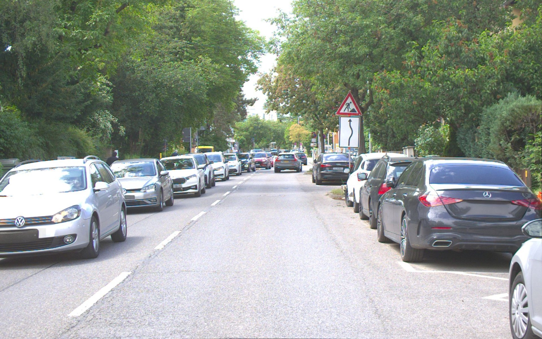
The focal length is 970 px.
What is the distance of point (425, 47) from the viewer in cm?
2706

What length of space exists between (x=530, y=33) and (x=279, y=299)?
20979 mm

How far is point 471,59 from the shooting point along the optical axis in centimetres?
2602

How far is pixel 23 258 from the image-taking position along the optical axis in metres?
13.7

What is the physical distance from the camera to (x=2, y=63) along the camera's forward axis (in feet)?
112

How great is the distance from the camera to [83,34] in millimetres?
38335

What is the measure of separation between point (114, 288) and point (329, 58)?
64.9ft

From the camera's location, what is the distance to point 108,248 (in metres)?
14.4

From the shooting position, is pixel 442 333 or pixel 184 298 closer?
pixel 442 333

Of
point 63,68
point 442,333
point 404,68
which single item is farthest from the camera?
point 63,68

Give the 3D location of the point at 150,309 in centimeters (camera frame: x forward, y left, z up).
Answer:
(935, 115, -137)

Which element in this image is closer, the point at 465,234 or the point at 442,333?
the point at 442,333

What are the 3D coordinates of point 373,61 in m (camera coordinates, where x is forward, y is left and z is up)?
(29.32, -3.16, 3.15)

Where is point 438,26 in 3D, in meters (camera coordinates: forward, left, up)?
(29.60, -5.19, 4.25)

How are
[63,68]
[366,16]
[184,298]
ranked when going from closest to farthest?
[184,298] → [366,16] → [63,68]

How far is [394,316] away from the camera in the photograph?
29.7 feet

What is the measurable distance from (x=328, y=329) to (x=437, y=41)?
2111cm

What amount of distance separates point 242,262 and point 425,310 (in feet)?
13.5

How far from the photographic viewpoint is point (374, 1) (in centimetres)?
2867

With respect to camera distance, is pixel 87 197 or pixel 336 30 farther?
pixel 336 30

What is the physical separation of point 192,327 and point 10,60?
93.5ft

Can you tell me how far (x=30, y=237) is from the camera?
13438 millimetres

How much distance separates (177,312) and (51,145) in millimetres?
31347
